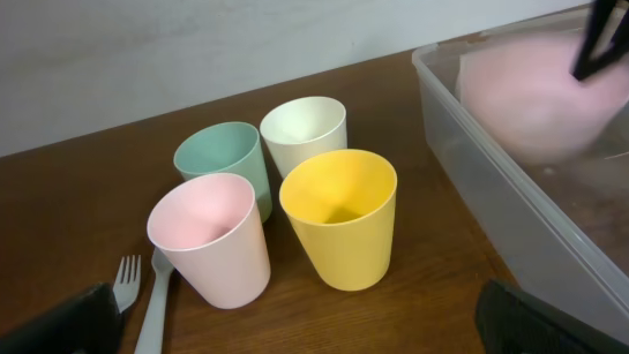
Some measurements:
[request] What's the z-distance of point column 142, row 260 from the camera? In mm, please. No need to be exact. Answer in a sentence.
[reply] Point column 142, row 260 has a depth from the camera of 353 mm.
[request] Camera-to-point column 179, row 21 range? In mm, please. No need to be exact. Answer in a sentence.
[reply] Point column 179, row 21 sits 546 mm from the camera.
[request] Distance of point column 147, row 333 from the lens? In mm, please. No need to be exact. Answer in a sentence.
[reply] From the viewpoint of this photo, point column 147, row 333 is 282 mm away.
[request] How far away does point column 202, row 156 sit from the point where this was shot? In mm, please. No need to be exact. Answer in a sentence.
[reply] Looking through the camera, point column 202, row 156 is about 357 mm away.
